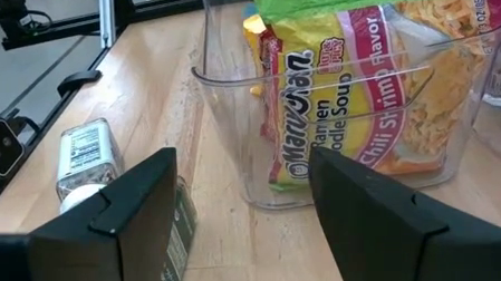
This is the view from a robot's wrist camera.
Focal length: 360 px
Q1. Tell me the sideways distance I'd have to cover to line up with the packet at column 365, row 100.
A) 70 millimeters to the left
B) 70 millimeters to the right
A1. B)

Q2. Estimate the distance between the camera and the packet at column 365, row 100.
A) 184 millimeters
B) 262 millimeters
A2. A)

